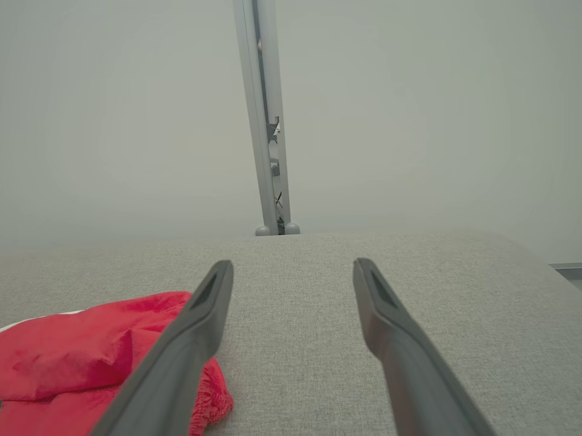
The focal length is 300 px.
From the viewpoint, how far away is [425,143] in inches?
26.95

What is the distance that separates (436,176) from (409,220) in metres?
0.123

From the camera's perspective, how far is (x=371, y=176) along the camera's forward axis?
0.722m

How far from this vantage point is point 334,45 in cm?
61.3

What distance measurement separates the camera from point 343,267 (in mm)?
374

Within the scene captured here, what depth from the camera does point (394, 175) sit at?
0.718 m

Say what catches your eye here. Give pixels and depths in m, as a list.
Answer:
- cloth (104, 347): 0.194 m

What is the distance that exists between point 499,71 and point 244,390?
748 millimetres

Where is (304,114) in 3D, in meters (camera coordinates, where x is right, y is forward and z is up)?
(0.027, 0.671, 0.226)

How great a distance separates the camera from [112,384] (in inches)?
7.60

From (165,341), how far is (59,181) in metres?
0.853

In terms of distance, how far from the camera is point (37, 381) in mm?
202

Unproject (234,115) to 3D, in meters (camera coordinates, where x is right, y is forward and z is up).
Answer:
(-0.125, 0.668, 0.224)

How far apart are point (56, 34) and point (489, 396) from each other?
89.0 centimetres

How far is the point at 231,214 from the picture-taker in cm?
76.5

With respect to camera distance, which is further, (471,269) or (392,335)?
(471,269)

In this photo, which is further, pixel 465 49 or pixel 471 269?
pixel 465 49
